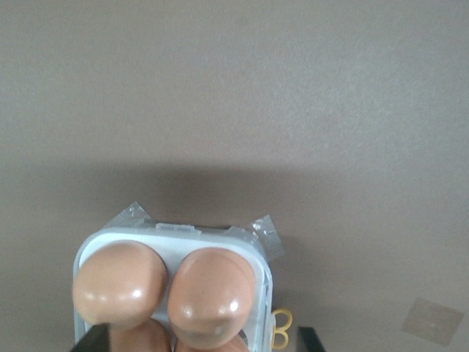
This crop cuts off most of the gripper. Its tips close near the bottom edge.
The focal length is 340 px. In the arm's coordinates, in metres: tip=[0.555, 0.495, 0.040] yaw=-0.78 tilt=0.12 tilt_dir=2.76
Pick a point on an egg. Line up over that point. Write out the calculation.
Egg: at (211, 295)
Spot straight below the gripper: (206, 336)
Offset right in the picture ≈ 0.004 m
Offset up in the picture ≈ 0.025 m
Picture right, in the arm's axes = (cos(yaw), sin(yaw)) = (cos(-0.78), sin(-0.78)) = (0.711, -0.703)
Picture up, in the arm's axes = (-sin(yaw), cos(yaw)) = (0.703, 0.711)
Move = offset right * picture right + offset up * picture up = 0.004 * (0.711, -0.703) + 0.025 * (0.703, 0.711) = (0.020, 0.015) m
Target = tip + move = (0.555, 0.495) + (0.020, 0.015) = (0.575, 0.510) m
Length of the move = sqrt(0.020^2 + 0.015^2) = 0.025 m
Lined up to begin with (within 0.02 m)? 0.025 >= 0.02, so no
